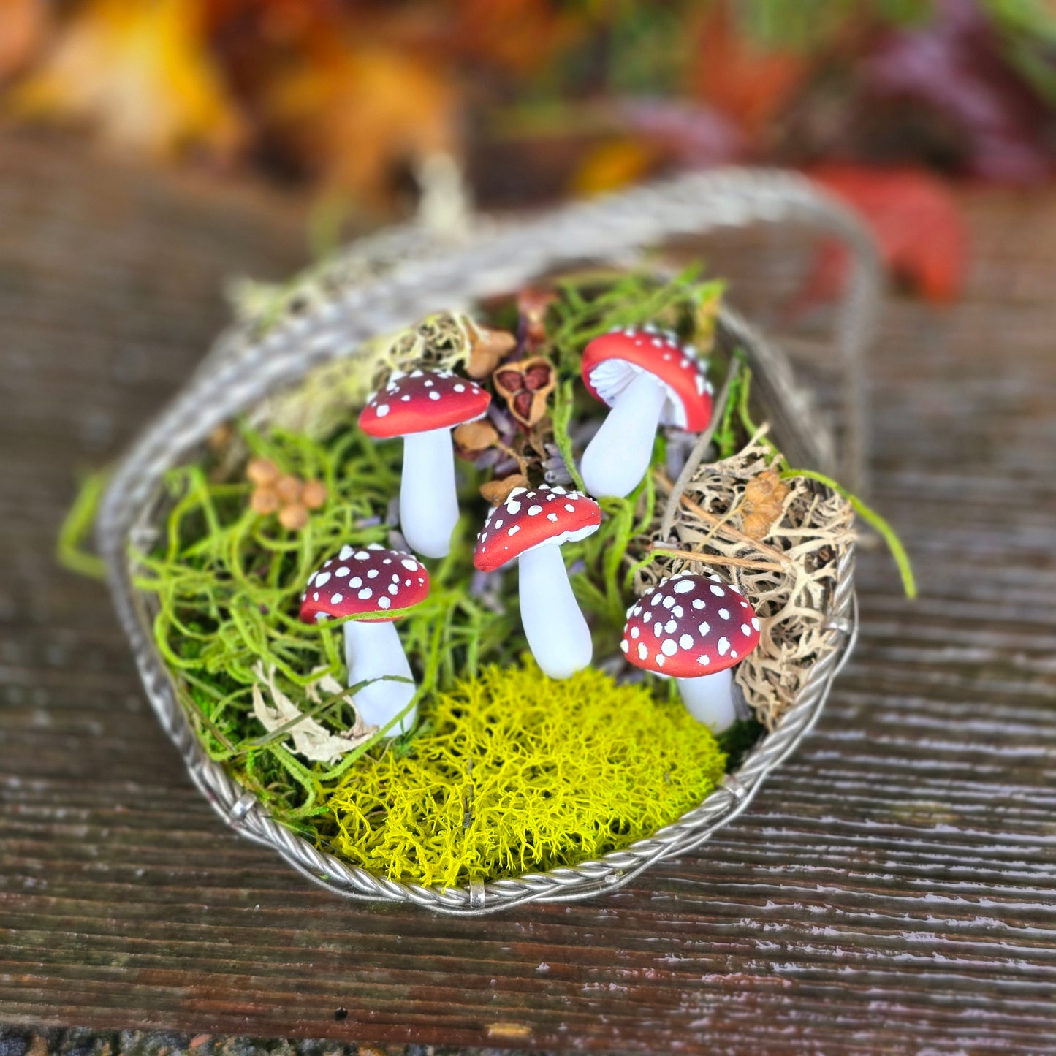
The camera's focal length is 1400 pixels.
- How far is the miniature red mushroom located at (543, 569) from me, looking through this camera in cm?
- 17.8 centimetres.
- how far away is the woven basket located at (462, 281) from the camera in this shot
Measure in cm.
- 17.2 centimetres.
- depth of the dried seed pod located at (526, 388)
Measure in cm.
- 18.9 centimetres.
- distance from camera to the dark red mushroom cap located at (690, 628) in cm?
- 16.7 centimetres.
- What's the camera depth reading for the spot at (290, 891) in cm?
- 18.3 centimetres.
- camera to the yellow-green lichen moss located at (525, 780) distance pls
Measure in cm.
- 17.6 centimetres.
